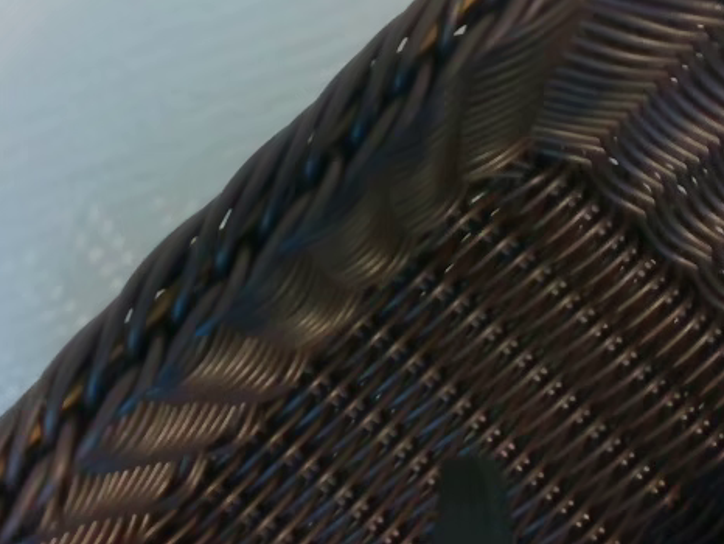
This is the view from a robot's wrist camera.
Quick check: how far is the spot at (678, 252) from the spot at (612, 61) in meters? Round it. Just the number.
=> 0.07
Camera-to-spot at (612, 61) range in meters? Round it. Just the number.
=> 0.23
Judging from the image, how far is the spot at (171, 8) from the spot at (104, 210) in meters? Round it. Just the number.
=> 0.07
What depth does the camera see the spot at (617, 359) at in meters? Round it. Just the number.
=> 0.27
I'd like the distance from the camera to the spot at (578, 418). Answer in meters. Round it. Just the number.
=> 0.27
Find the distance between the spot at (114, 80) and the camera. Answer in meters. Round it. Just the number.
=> 0.25
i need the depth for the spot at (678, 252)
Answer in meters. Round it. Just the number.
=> 0.26
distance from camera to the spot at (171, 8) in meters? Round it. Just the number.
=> 0.25
